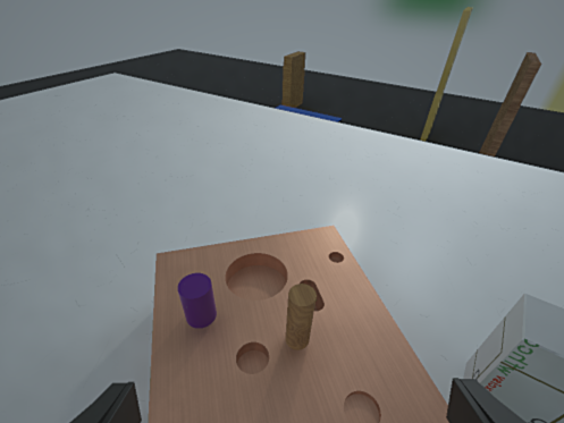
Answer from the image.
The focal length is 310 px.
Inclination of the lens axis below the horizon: 37 deg
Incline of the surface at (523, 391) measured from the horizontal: 90 deg
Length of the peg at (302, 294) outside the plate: 0.043 m
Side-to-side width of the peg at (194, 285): 0.019 m
